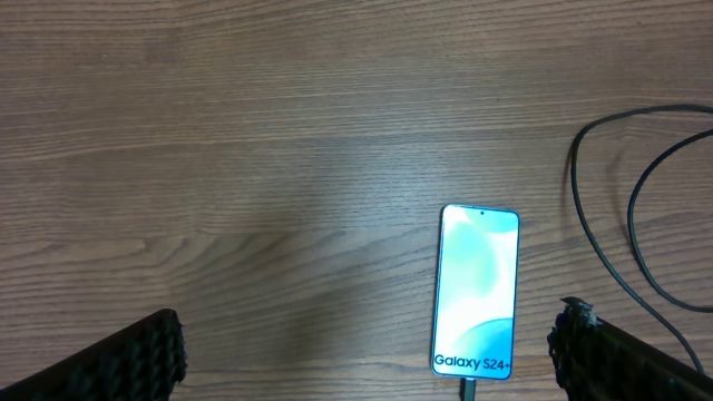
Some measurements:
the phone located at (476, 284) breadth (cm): 8
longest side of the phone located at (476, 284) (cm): 16
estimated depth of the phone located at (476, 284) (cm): 34
